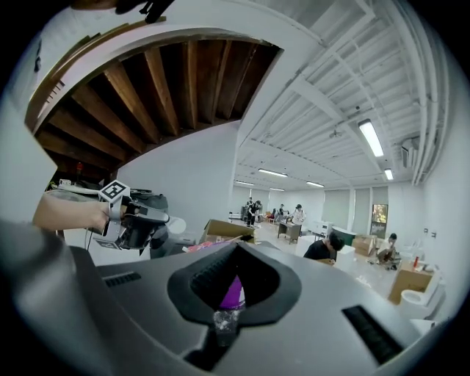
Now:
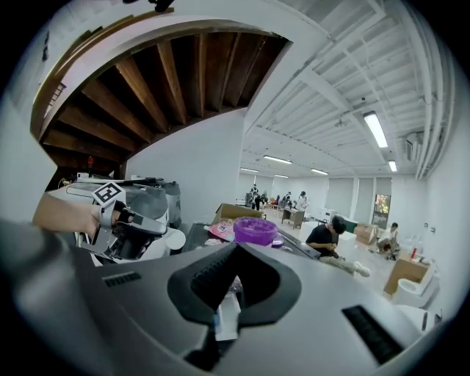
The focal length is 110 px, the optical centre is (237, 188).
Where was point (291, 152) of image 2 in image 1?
[286, 165]
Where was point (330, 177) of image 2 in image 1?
[325, 189]
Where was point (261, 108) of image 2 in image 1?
[254, 120]
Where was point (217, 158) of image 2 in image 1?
[208, 171]
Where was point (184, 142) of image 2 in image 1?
[175, 153]
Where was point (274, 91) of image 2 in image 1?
[266, 103]
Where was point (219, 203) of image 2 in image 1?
[208, 218]
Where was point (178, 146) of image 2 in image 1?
[168, 157]
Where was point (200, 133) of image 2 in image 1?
[191, 145]
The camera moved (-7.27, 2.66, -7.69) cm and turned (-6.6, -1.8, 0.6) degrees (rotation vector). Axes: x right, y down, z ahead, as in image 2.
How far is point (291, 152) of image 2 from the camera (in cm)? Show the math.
Same point in image 1: (286, 165)
Lens distortion: too large to triangulate
Depth by eye ~ 357.8 cm
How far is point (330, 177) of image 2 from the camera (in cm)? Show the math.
Same point in image 1: (325, 189)
Lens distortion: too large to triangulate
Depth by eye ~ 456.6 cm
